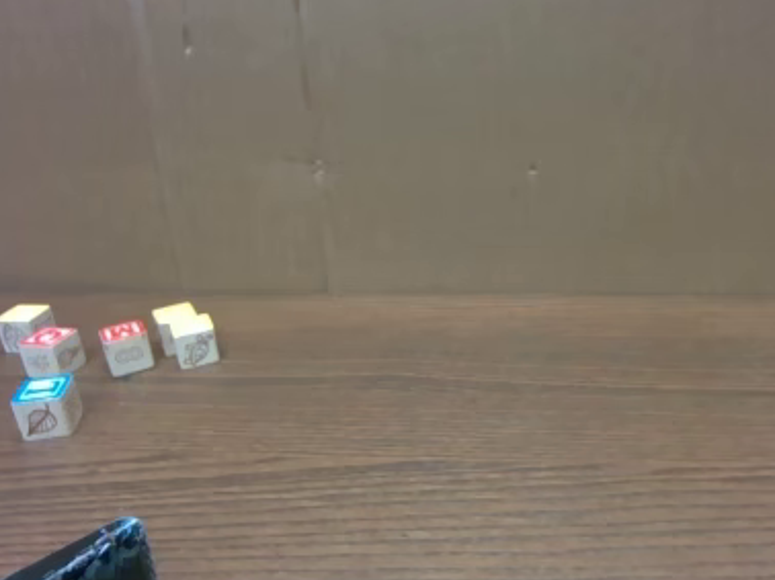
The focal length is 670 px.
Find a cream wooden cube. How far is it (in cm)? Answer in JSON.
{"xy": [27, 316], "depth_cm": 53.9}
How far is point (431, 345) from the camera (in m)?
0.552
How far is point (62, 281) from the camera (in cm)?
67.1
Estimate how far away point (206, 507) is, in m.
0.377
